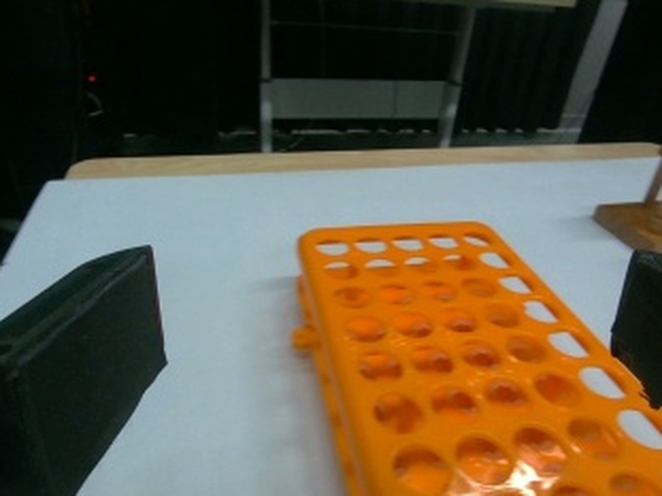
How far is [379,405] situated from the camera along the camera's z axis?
0.173m

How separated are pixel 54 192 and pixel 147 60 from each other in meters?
1.521

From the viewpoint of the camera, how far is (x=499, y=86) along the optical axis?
7.939 feet

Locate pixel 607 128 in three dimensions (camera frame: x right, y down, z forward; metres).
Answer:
(0.877, -0.378, 1.432)

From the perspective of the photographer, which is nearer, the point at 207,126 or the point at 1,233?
the point at 1,233

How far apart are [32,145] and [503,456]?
144.6cm

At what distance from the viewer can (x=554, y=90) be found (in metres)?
2.540

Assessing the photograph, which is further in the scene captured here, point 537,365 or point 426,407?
point 537,365

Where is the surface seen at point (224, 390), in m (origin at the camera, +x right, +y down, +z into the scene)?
(-0.053, 0.071, 0.233)

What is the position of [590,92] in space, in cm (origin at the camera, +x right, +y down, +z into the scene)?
(152.0, -90.9, 264.7)

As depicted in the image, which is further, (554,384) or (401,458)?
(554,384)

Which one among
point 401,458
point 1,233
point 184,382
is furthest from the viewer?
point 1,233

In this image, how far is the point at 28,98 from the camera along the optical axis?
3.964 ft

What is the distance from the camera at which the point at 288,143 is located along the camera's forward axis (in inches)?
85.92

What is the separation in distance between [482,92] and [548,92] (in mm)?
432

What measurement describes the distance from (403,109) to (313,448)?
6.067 feet

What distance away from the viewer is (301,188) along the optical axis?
428 millimetres

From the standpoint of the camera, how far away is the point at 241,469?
199 mm

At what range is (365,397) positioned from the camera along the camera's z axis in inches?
6.83

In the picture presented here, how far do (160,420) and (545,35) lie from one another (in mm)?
2700

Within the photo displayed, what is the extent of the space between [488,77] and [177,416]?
252.8cm

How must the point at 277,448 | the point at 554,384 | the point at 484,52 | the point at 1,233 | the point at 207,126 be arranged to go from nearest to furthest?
the point at 554,384 → the point at 277,448 → the point at 1,233 → the point at 207,126 → the point at 484,52

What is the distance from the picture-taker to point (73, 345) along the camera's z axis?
0.067 metres
